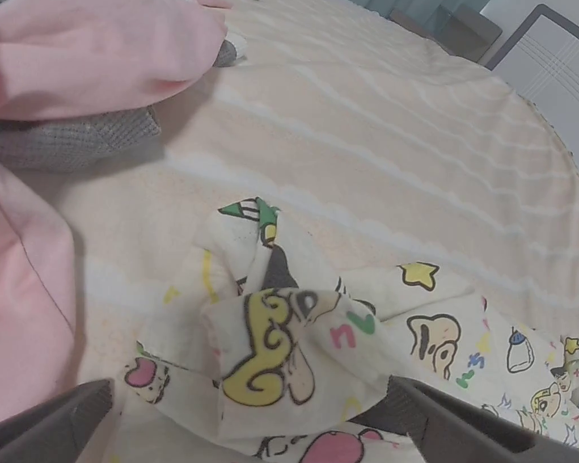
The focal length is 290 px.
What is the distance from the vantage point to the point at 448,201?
265 mm

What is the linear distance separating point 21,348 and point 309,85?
276 mm

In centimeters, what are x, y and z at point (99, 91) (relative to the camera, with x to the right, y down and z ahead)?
(-6.8, -5.2, 8.8)

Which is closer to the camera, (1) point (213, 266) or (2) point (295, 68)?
(1) point (213, 266)

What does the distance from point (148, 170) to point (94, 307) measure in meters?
0.073

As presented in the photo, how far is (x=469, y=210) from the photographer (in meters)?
0.280

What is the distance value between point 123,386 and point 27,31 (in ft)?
0.417

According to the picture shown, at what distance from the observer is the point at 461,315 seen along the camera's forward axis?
0.127 meters

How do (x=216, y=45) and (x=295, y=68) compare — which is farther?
(x=295, y=68)

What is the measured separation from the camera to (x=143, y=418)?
7.8 cm

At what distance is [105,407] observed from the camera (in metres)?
0.074

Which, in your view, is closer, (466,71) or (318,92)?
(318,92)

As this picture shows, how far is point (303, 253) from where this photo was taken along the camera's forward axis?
0.354 feet

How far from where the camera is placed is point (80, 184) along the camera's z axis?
111 millimetres

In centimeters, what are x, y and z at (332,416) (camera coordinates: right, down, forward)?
(1.5, 6.0, 8.6)

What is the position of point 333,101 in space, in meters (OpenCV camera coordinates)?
(0.043, -0.120, 0.262)

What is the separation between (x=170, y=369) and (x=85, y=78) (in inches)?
4.25

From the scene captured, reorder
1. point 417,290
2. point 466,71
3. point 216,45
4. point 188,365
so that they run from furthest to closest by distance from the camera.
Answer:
1. point 466,71
2. point 216,45
3. point 417,290
4. point 188,365

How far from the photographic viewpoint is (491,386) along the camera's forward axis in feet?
0.428

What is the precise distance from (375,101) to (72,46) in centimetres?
30.3

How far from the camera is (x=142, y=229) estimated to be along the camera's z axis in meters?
0.116

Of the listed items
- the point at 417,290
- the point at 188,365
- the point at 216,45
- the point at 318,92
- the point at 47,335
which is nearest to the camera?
the point at 47,335

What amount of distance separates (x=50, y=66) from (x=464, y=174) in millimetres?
385
